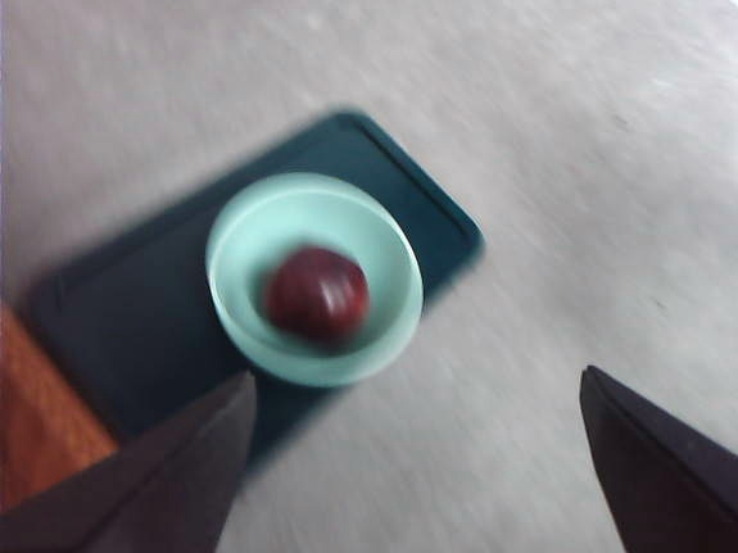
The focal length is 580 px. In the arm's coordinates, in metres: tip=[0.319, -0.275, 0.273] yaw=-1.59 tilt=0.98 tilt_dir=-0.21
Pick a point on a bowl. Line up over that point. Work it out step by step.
Bowl: pixel (265, 226)
Going straight down, the gripper lands at: (303, 543)
Error right in the picture: about -0.047 m
Error up in the picture: about 0.170 m
Picture right, in the arm's axes = (cos(yaw), sin(yaw)) = (cos(-1.59), sin(-1.59)) = (-0.019, -1.000)
Picture up, in the arm's axes = (-sin(yaw), cos(yaw)) = (1.000, -0.019)
Move = error right * picture right + error up * picture up = -0.047 * (-0.019, -1.000) + 0.170 * (1.000, -0.019) = (0.171, 0.044) m
Goal = tip + move = (0.319, -0.275) + (0.171, 0.044) = (0.490, -0.231) m
Distance to move = sqrt(0.171^2 + 0.044^2) = 0.177 m
Lined up to begin with (within 0.02 m)? 0.177 >= 0.02, so no
